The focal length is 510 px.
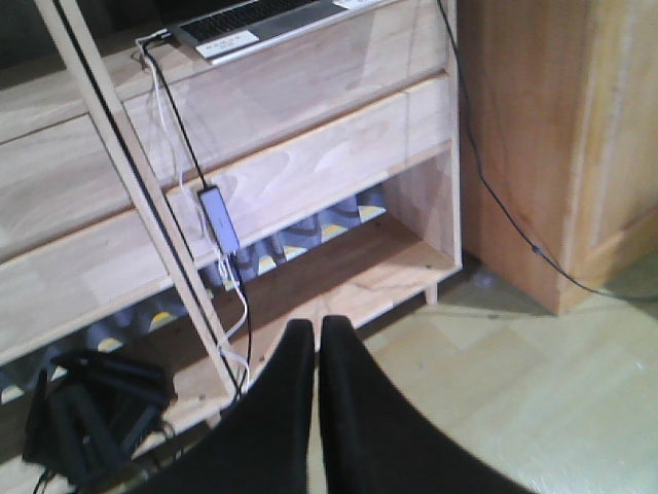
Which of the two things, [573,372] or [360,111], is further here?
[573,372]

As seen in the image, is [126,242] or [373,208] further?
[373,208]

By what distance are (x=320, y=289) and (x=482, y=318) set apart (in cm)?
40.7

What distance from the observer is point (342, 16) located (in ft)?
2.374

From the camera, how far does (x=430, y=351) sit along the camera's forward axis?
3.976ft

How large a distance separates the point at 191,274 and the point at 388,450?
2.741ft

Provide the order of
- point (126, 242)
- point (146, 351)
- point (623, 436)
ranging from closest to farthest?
point (126, 242) → point (623, 436) → point (146, 351)

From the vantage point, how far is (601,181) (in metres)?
1.028

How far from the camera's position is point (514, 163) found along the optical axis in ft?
3.605

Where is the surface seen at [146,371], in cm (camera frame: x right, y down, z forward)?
(-35.8, 30.4, 106.7)

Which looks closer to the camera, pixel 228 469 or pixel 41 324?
pixel 228 469

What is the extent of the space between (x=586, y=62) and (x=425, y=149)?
30.1cm

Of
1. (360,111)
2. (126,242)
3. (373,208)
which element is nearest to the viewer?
(126,242)

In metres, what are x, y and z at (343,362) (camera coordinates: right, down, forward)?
(0.005, 0.025, 0.093)

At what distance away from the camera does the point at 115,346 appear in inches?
51.21

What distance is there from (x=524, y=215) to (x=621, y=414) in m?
0.440

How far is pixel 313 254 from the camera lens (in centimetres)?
137.6

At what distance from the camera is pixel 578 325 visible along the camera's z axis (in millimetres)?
1191

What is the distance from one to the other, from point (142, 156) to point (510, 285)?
0.987 meters

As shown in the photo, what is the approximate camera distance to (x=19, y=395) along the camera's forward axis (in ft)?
3.861

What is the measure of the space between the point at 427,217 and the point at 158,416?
0.762m

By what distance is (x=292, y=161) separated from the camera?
85.6 cm

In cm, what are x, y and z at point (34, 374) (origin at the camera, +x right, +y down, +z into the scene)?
(-67.3, 35.3, 121.5)
